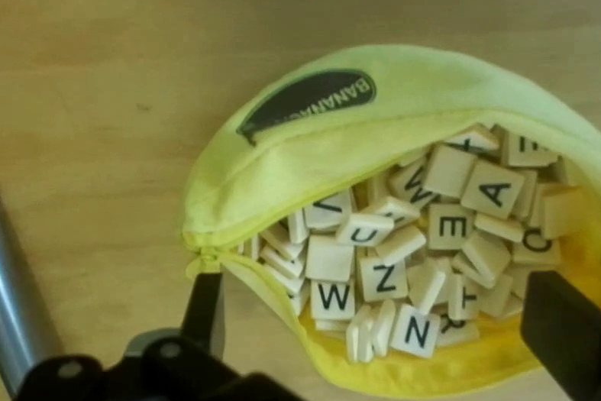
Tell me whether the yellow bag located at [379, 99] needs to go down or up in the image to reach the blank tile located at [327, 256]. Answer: Down.
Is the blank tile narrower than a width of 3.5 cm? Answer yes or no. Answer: Yes.
